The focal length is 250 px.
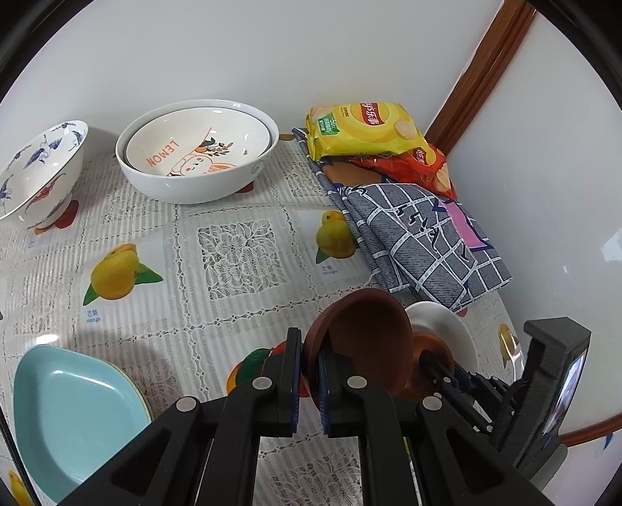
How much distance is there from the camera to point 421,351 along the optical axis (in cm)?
19.8

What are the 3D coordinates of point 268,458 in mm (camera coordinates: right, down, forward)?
(-34, 162, 141)

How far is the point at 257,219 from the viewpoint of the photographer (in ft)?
0.864

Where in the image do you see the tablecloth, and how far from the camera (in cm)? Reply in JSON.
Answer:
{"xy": [231, 251], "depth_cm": 23.5}

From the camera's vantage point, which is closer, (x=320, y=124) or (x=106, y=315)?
(x=106, y=315)

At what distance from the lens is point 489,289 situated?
29.7 centimetres

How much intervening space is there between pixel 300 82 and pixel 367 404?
42.2 centimetres

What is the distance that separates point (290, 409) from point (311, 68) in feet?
1.399

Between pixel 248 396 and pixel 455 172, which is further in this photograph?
pixel 455 172

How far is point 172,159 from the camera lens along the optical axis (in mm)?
271

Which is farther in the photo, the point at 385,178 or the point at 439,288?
the point at 385,178

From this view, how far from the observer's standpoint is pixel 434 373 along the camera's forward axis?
0.170 meters

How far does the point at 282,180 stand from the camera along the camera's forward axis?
32.1 cm

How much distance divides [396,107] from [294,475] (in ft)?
1.584

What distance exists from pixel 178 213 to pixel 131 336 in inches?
5.62

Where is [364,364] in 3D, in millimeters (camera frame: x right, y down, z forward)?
(31, 63, 127)

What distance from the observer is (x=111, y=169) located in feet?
0.816

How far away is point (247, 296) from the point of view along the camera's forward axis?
0.216 metres
